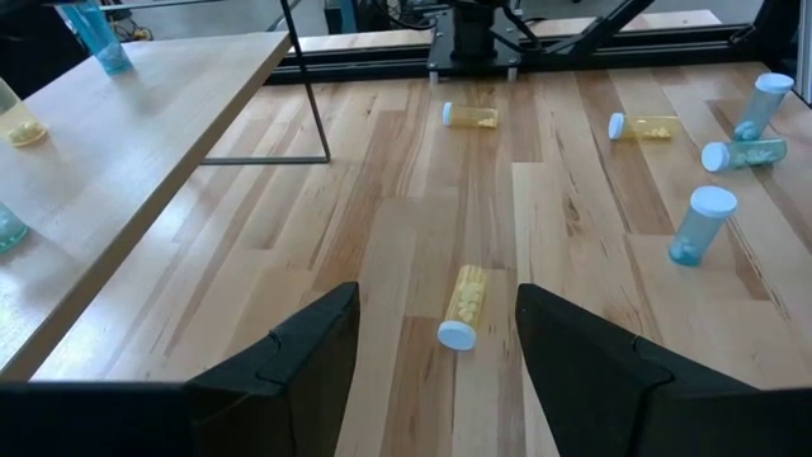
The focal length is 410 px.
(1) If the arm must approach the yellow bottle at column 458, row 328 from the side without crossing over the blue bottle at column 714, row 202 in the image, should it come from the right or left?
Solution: left
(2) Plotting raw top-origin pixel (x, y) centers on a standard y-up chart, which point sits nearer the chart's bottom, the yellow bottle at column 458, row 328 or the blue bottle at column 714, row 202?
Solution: the blue bottle
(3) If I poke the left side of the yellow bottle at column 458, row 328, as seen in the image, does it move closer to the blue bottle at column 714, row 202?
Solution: yes
